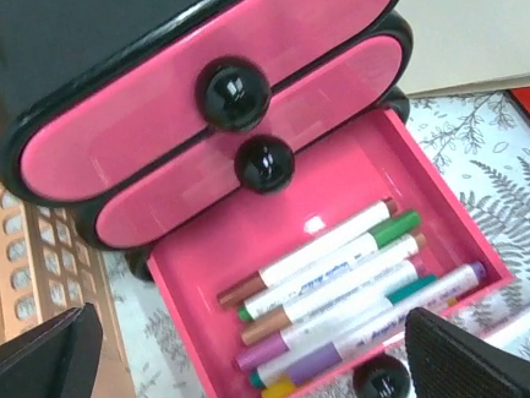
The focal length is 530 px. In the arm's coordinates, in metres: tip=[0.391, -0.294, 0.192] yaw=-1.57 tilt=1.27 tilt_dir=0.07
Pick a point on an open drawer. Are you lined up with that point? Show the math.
Open drawer: pixel (287, 218)
Spot straight below the gripper: (311, 385)
Gap right in the picture ≈ -0.014 m
Gap up in the picture ≈ 0.106 m
Picture right, in the arm's axes = (cos(yaw), sin(yaw)) = (cos(-1.57), sin(-1.57)) = (0.001, -1.000)
Picture up, in the arm's axes = (-sin(yaw), cos(yaw)) = (1.000, 0.001)
Move = gap right × picture right + gap up × picture up = -0.014 × (0.001, -1.000) + 0.106 × (1.000, 0.001) = (0.106, 0.014) m
New position = tip + move = (0.391, -0.294) + (0.106, 0.014) = (0.497, -0.280) m
Length of the move = √(0.106² + 0.014²) = 0.107 m
Lined up (within 0.02 m)? 0.107 ≥ 0.02, so no
